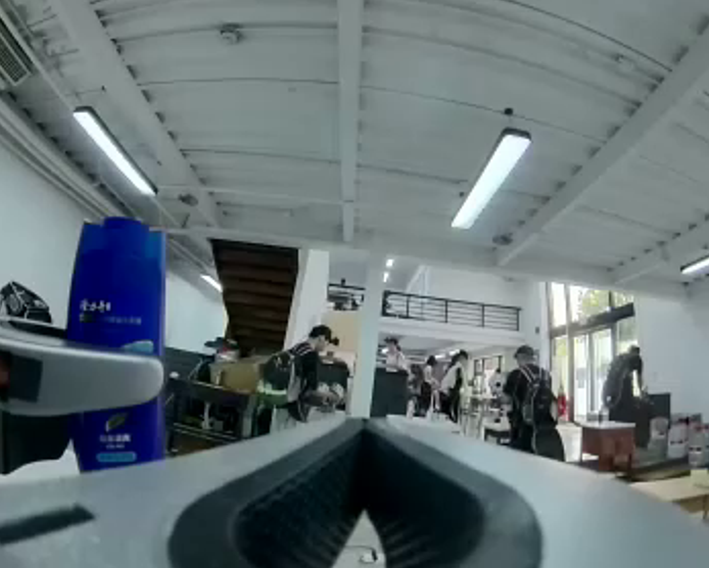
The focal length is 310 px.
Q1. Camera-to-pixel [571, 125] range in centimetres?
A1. 161cm.

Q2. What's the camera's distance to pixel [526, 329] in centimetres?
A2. 572cm.

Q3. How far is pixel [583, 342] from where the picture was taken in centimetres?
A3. 567cm.

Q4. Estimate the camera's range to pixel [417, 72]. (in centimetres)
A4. 154cm.

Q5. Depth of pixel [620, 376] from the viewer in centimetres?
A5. 372cm.

